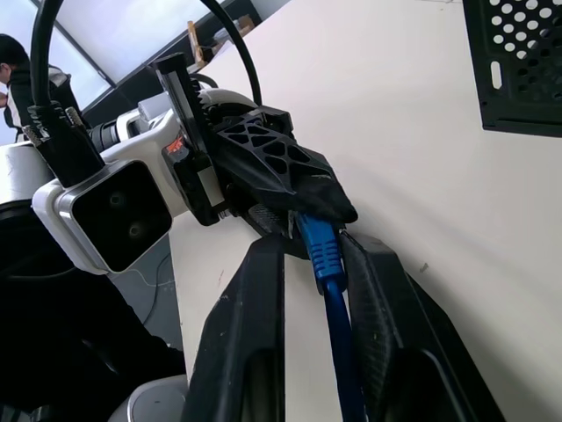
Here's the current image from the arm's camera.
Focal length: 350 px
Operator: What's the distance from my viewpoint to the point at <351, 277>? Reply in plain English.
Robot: That's 8.2 cm.
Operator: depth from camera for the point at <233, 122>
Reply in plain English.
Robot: Roughly 15.9 cm from the viewpoint.
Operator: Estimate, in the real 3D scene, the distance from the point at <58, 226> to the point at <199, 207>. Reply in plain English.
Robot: Straight line: 5.9 cm.
